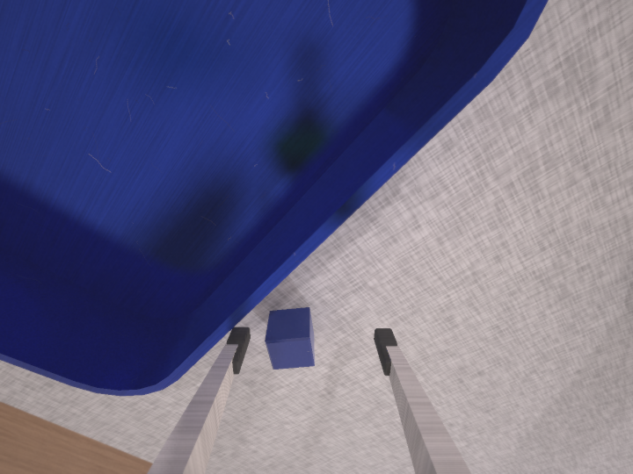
What's the as-the-crow-flies distance from the surface at (296, 303) to the block at (290, 338)? Answer in cm. Roughly is fine. Format: JSON
=> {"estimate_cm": 3}
Depth reading at the surface at (328, 391)? Answer in cm. Roughly is fine. Format: JSON
=> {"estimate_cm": 24}
I need to know which of the bin at (204, 158) and the block at (290, 338) is farther from the camera. Format: JSON
=> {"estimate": "block"}
The surface at (311, 130) — depth? Answer in cm. Roughly is fine. Format: JSON
=> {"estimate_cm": 13}
Straight-line distance, the surface at (311, 130) to the bin at (204, 158)? Answer in cm. Roughly is fine. Format: JSON
=> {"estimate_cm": 5}
Now determine: the surface at (571, 321) or the surface at (256, 113), which is farther from the camera? Format: JSON
=> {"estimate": "surface at (571, 321)"}
